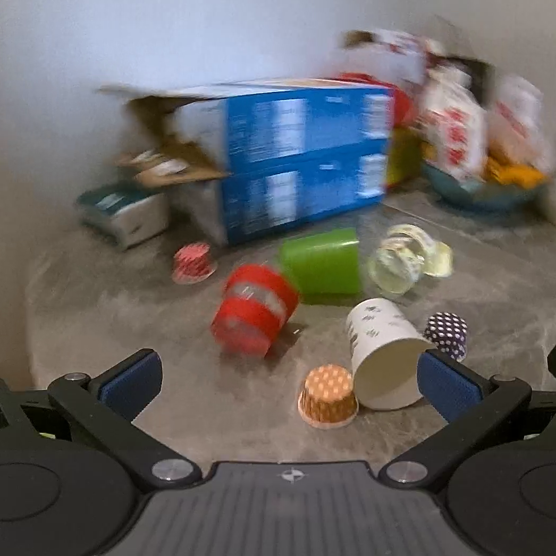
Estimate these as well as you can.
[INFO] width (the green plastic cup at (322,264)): 8 cm
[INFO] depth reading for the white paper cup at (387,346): 27 cm
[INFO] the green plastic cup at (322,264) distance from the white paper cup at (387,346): 15 cm
